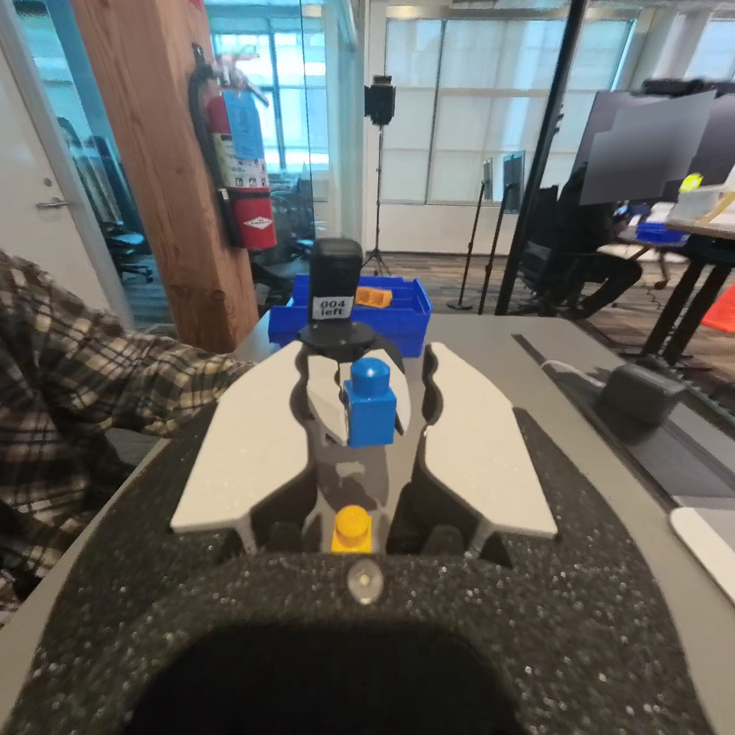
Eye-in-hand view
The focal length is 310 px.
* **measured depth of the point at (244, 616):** 4.5 centimeters
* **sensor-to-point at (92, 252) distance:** 189.8 centimeters
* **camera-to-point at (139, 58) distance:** 57.1 centimeters
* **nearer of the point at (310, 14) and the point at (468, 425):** the point at (468, 425)
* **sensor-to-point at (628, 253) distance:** 422.6 centimeters
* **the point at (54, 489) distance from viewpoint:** 34.1 centimeters
